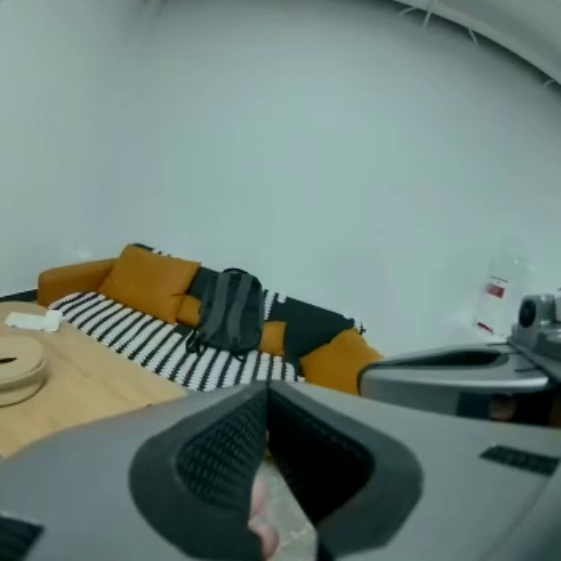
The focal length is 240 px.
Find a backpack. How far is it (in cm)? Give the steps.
Position in the image: (230, 307)
Edges: (200, 308), (261, 315)
Apparent size = sqrt((261 - 200)**2 + (315 - 308)**2) = 61 px
Real size ~ 30.8 cm
Distance from the camera = focal length * real size / apparent size = 240 * 30.8 / 61 = 121.2 cm
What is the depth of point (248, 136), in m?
1.321
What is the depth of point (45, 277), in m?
0.942
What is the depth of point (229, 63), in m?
1.291
